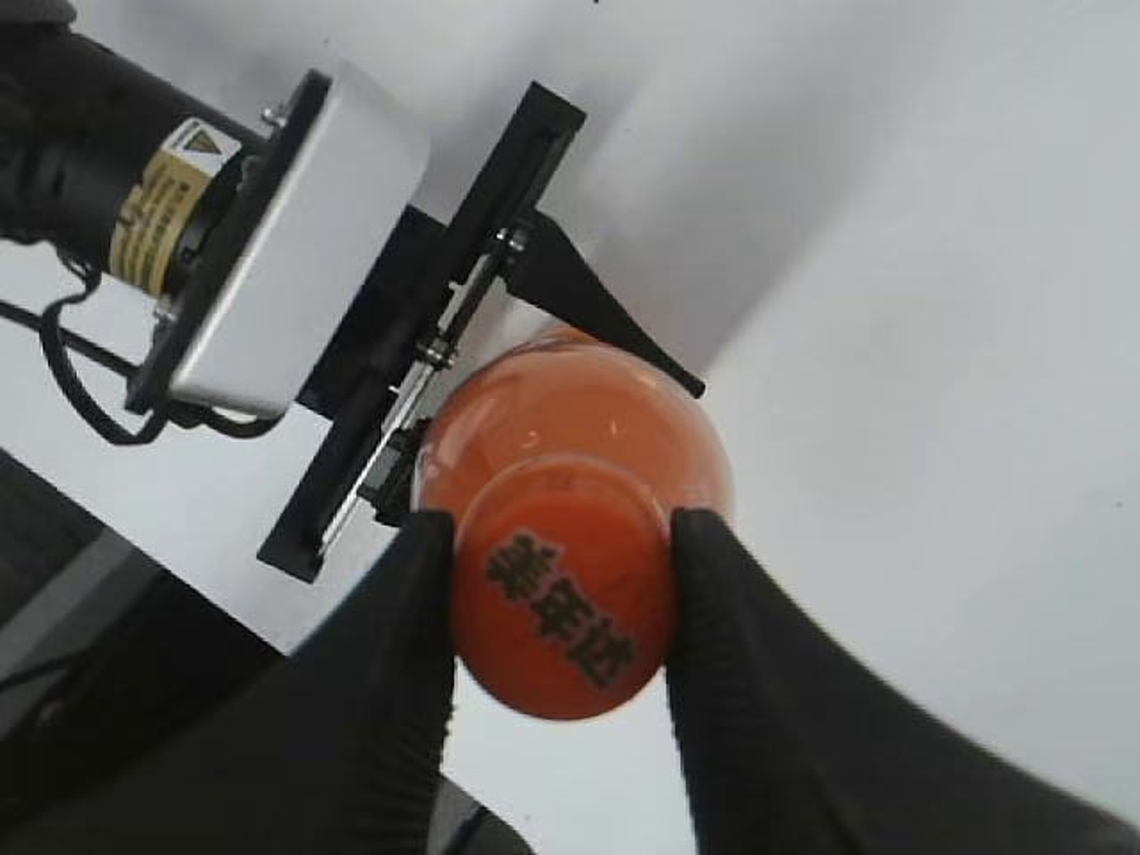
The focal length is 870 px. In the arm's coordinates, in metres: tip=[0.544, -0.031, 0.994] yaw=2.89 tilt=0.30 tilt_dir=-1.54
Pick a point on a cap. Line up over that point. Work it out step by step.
Cap: pixel (567, 579)
Spot straight below the gripper: (565, 577)
Offset right in the picture ~ 0.001 m
Offset up in the picture ~ 0.005 m
Picture right, in the arm's axes = (cos(yaw), sin(yaw)) = (cos(2.89), sin(2.89)) = (-0.969, 0.249)
Picture up, in the arm's axes = (-sin(yaw), cos(yaw)) = (-0.249, -0.969)
Move = offset right * picture right + offset up * picture up = 0.001 * (-0.969, 0.249) + 0.005 * (-0.249, -0.969) = (-0.002, -0.005) m
New position = tip + move = (0.544, -0.031) + (-0.002, -0.005) = (0.542, -0.036) m
Distance to move = sqrt((-0.002)**2 + (-0.005)**2) = 0.005 m
Lined up to begin with (within 0.02 m)? 0.005 < 0.02, so yes
